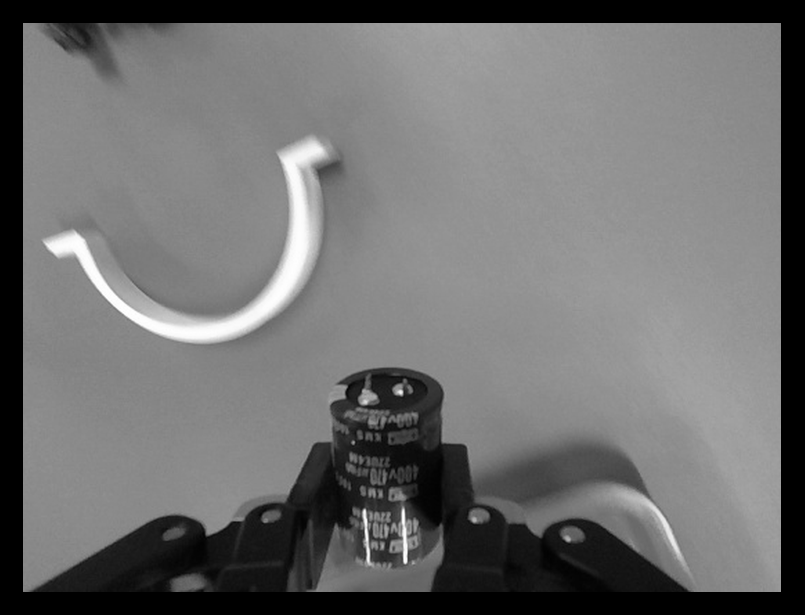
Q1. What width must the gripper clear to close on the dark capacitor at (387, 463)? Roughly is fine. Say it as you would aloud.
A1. one inch

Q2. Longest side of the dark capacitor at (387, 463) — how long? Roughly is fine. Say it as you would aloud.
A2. two inches

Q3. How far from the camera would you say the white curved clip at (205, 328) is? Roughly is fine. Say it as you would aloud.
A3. thirteen inches

